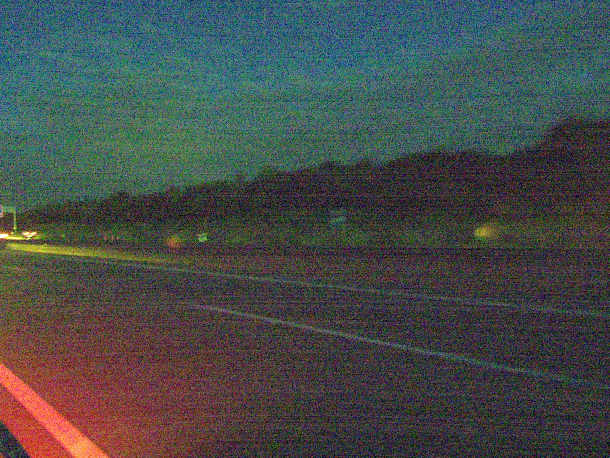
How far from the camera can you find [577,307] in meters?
6.99

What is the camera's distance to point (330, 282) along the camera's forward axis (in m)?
10.6

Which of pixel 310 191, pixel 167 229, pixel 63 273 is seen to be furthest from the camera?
pixel 167 229

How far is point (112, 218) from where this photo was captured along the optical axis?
76284 mm

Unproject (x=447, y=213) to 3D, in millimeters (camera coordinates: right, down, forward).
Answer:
(11991, -1304, 32690)

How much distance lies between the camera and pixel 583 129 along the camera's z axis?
96.8 ft

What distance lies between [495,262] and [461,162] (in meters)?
28.1

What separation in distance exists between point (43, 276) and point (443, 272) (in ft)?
42.4

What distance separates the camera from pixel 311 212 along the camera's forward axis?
43.6 metres

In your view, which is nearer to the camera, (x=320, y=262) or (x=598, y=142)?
(x=320, y=262)

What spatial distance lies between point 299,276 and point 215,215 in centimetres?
4561

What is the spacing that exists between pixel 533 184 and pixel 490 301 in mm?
25853

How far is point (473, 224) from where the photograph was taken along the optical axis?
30365 millimetres

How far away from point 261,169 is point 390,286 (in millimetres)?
43266

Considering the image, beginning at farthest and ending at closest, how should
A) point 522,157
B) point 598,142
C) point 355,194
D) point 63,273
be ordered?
point 355,194
point 522,157
point 598,142
point 63,273

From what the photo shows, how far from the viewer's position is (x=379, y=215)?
37.3 m

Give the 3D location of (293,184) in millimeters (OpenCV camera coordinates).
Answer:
(-1458, -5427, 48173)

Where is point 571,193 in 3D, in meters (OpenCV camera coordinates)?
(19.65, -2.53, 29.06)

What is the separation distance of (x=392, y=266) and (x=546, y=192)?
25837 millimetres

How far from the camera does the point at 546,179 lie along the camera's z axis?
28895 mm

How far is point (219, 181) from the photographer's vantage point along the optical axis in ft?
202

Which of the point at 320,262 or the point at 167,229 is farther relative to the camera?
the point at 167,229

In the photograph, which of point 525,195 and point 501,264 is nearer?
point 501,264
